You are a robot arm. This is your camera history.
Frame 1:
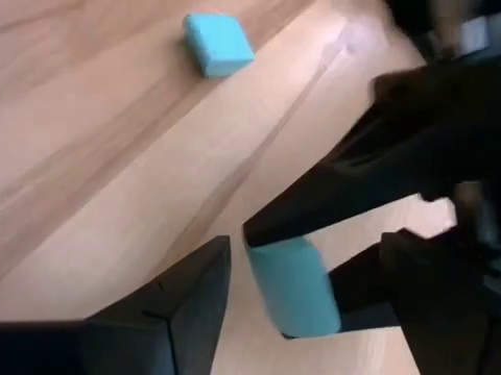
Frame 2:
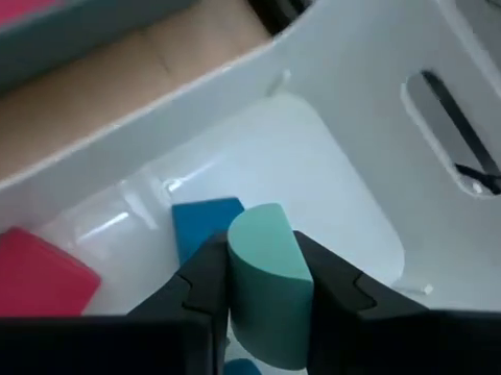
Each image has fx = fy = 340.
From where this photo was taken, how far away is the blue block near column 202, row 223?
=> 13.9 centimeters
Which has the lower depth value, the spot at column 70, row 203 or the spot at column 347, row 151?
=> the spot at column 70, row 203
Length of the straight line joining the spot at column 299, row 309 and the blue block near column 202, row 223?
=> 7.2 centimeters
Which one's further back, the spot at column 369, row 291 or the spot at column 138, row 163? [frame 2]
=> the spot at column 138, row 163
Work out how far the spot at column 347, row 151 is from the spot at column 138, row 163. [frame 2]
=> 10.7 centimeters
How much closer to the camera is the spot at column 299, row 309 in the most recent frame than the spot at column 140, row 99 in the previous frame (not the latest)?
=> 9.0 centimeters
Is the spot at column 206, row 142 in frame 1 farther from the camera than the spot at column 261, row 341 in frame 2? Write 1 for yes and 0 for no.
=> 1
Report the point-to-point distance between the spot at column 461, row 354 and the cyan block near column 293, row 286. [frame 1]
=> 4.7 centimeters
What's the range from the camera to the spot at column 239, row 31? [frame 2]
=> 18.2 centimeters
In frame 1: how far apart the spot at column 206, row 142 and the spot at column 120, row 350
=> 14.4 centimeters
